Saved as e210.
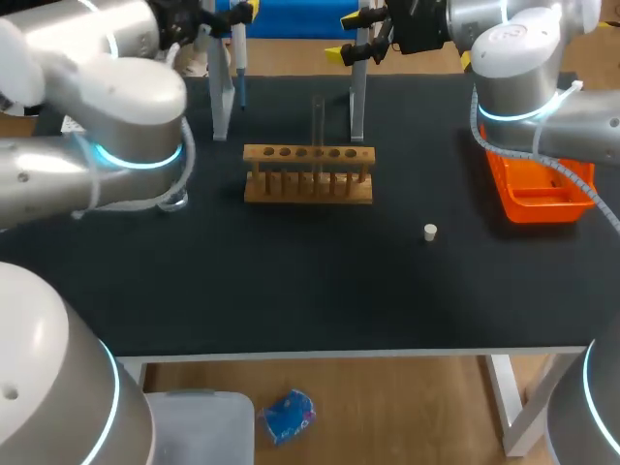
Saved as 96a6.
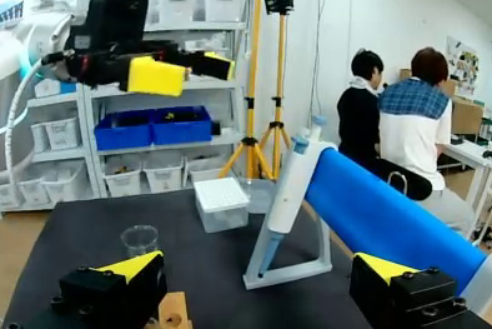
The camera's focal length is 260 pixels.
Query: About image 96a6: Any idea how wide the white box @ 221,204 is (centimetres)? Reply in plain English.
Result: Best guess: 11.0 centimeters.
